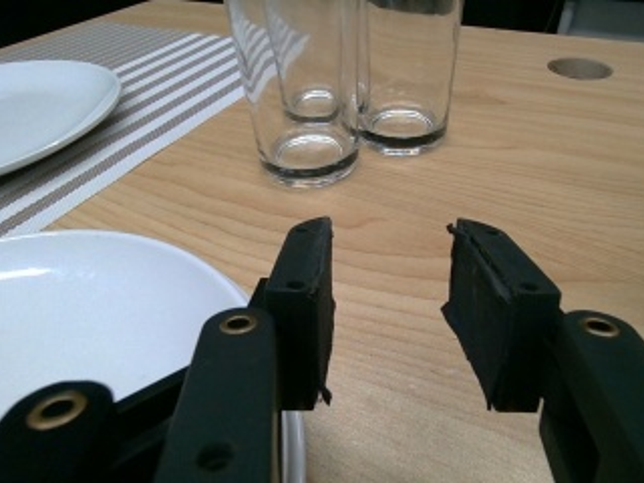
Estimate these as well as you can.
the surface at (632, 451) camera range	5 cm
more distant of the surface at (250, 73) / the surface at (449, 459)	the surface at (250, 73)
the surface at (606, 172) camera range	23 cm
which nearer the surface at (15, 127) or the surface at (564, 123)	the surface at (564, 123)
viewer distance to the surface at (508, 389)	8 cm
